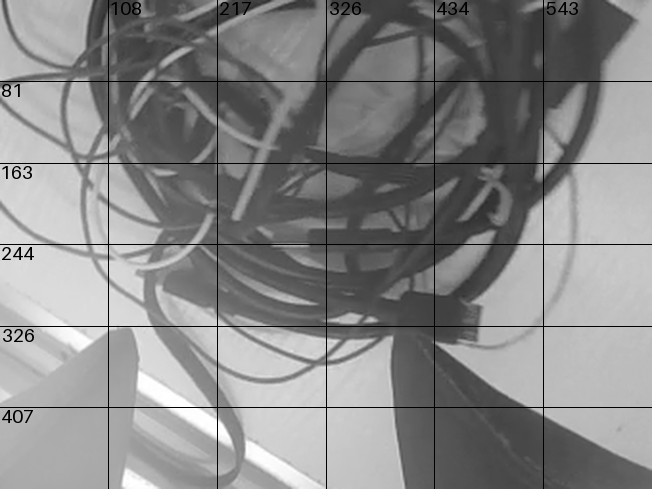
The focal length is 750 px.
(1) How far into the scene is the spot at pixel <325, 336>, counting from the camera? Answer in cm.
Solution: 28.0 cm
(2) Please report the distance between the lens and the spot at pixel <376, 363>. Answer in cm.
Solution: 30.1 cm
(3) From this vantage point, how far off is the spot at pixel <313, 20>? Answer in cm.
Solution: 26.8 cm
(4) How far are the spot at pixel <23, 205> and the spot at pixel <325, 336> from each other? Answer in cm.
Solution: 12.6 cm
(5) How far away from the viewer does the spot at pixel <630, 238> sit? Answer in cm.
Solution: 28.8 cm
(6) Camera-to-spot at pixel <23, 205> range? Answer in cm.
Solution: 28.5 cm
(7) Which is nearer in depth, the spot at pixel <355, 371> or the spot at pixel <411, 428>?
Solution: the spot at pixel <411, 428>
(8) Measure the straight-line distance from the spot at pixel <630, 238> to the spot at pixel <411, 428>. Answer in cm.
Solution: 18.7 cm
